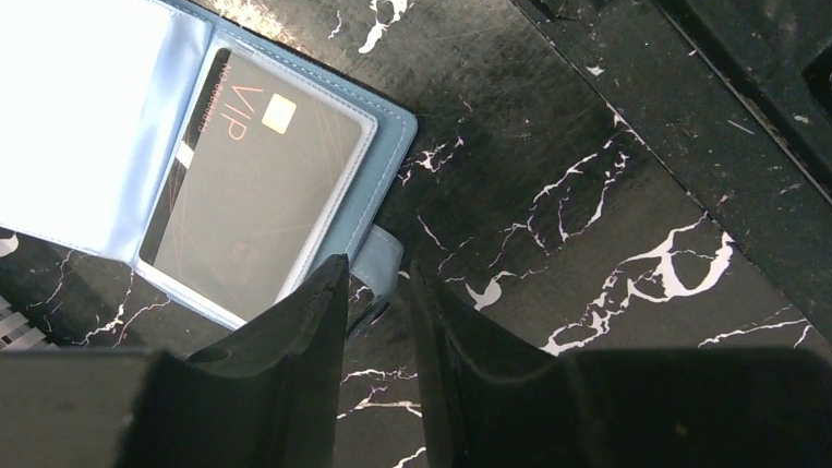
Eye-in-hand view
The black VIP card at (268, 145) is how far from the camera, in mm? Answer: 159 millimeters
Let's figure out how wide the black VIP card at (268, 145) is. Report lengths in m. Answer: 0.055 meters
